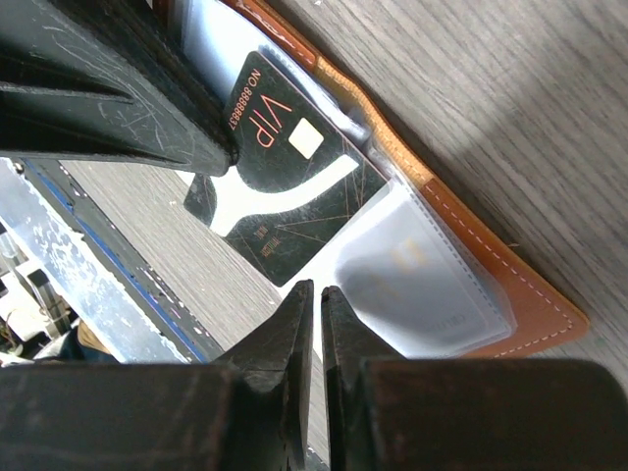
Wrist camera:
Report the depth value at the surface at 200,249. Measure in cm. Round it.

25 centimeters

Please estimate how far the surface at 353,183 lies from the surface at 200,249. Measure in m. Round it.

0.15 meters

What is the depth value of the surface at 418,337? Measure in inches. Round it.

5 inches

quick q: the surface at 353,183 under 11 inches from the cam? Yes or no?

yes

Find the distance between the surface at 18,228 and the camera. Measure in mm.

655 millimeters

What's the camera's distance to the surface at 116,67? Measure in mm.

115 millimeters

